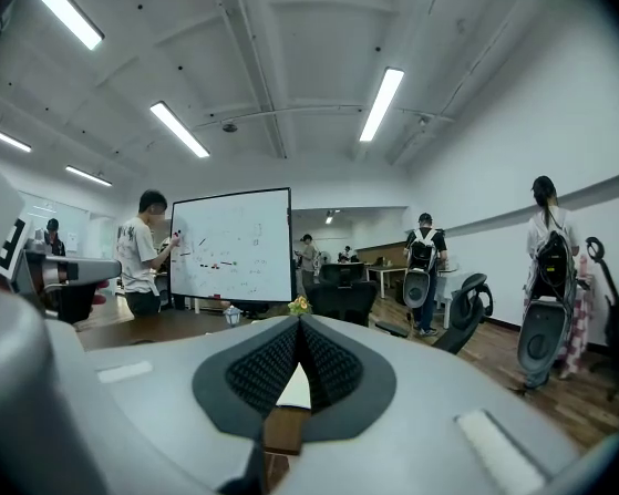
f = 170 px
- Can you tell if the point at (282, 214) is closer to the camera than the point at (336, 135)? Reply YES or NO.
- YES
- Please tell me the depth of the point at (333, 244) as seen from the camera.
- ~5.07 meters
- Which is the more distant of the point at (168, 284) and the point at (299, 102)?
- the point at (299, 102)
- Which is the closer of the two, the point at (175, 110) or the point at (169, 178)?
- the point at (175, 110)
- Estimate the true distance between the point at (169, 178) and the point at (333, 244).
- ~4.97 meters
- what's the real distance the point at (168, 284) to the point at (175, 110)
- ~2.86 meters
- Find the real distance, not the image one, between the point at (336, 135) and the point at (299, 102).
- ~1.06 meters
